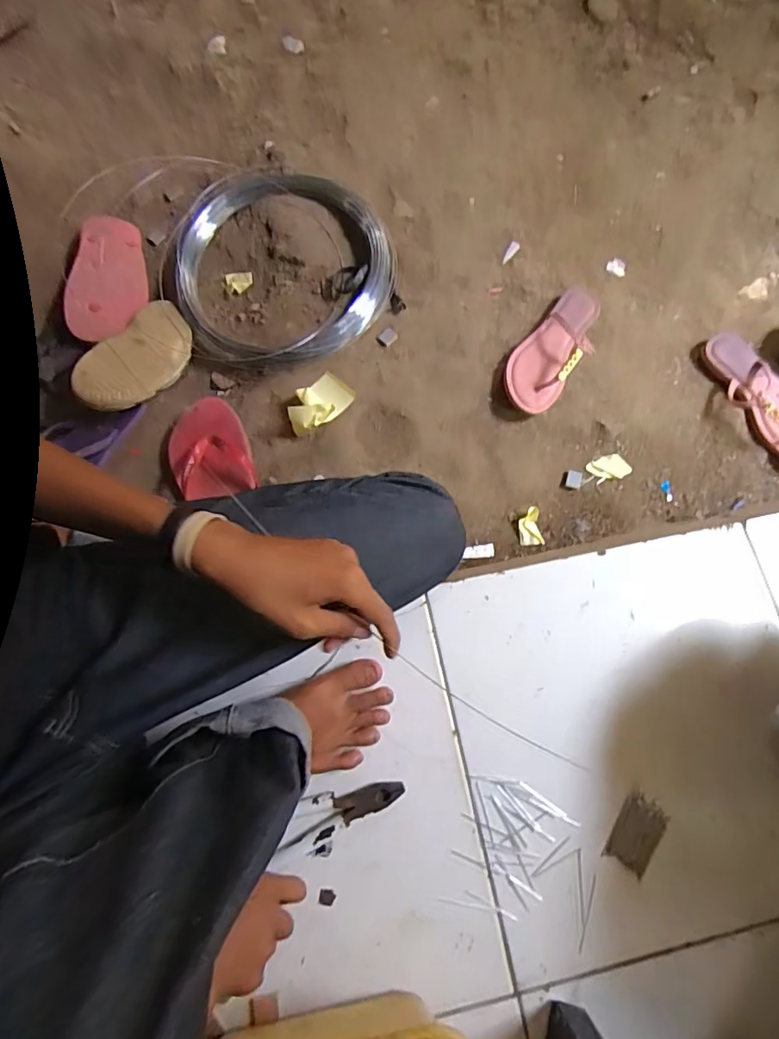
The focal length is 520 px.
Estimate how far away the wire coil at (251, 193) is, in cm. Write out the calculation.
Edges: (167, 271), (396, 271)
True size ≈ 36.2 cm
Size in the image = 396 − 167 = 229 px
Depth = focal length × true size / size in the image = 520 × 36.2 / 229 = 82.2 cm
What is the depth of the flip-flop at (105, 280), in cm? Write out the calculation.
Edges: (98, 216), (98, 342)
True size ≈ 20.3 cm
Size in the image = 342 − 216 = 126 px
Depth = focal length × true size / size in the image = 520 × 20.3 / 126 = 83.8 cm
